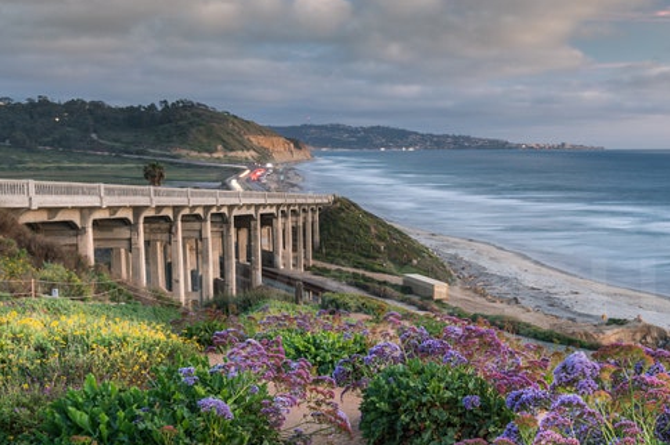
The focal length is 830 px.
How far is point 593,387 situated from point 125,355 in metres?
7.29

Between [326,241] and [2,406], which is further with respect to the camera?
[326,241]

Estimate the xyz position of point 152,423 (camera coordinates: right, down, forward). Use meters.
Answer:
(-1.46, 1.67, 7.00)

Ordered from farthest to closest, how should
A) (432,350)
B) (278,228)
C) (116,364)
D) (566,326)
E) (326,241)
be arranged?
(326,241) > (278,228) > (566,326) > (116,364) > (432,350)

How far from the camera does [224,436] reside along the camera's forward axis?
7166mm

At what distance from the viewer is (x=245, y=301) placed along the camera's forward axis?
26090 mm

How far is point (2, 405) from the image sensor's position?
8.86 m

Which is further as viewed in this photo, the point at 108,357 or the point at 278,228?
the point at 278,228

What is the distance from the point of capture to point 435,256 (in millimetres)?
49311

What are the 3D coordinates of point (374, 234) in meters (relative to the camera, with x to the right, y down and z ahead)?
(2.76, 0.87, 56.10)

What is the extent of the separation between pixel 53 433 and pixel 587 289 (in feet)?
117

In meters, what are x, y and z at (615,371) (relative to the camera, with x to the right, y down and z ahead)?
(2.20, 1.17, 6.18)

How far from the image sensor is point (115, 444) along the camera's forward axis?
701 centimetres

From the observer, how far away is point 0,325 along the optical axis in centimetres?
1289

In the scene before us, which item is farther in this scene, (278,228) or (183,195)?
(278,228)

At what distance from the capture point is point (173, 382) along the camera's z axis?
7.85 m

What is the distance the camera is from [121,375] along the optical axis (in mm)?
10430

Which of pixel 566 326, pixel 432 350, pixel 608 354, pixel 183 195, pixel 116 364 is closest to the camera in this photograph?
pixel 608 354

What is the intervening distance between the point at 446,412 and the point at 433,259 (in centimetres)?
3933

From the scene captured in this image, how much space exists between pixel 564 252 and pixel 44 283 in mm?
42404

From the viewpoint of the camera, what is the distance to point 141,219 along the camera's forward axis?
31.9m

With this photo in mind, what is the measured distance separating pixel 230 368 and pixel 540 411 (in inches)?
126

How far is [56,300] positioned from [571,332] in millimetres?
15043
